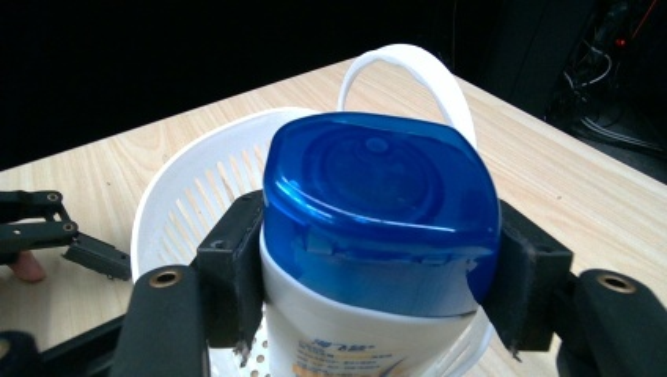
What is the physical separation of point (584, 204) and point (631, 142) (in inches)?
55.22

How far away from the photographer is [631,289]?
60 millimetres

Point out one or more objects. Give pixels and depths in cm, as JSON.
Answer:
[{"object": "blue cap", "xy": [378, 212], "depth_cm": 6.1}, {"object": "white bottle", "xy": [354, 330], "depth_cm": 7.1}, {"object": "white basket", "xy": [181, 195], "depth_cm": 17.2}]

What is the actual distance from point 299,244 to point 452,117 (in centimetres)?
6.4

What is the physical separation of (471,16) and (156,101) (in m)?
1.05

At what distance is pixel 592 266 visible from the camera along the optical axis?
23.7 cm

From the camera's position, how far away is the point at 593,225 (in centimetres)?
26.1

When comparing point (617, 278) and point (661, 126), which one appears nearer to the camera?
point (617, 278)

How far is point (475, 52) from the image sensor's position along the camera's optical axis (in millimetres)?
1226

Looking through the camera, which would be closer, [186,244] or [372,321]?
[372,321]

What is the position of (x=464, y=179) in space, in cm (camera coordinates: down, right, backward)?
(-0.2, 2.7, -7.0)

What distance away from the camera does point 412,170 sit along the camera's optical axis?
69mm

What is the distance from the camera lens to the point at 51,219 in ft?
0.71

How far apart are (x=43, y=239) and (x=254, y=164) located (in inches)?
5.29

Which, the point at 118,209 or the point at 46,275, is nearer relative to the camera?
the point at 46,275

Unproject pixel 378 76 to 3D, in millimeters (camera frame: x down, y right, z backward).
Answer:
(-141, 57, -431)

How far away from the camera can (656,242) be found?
249mm

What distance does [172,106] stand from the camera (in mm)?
738
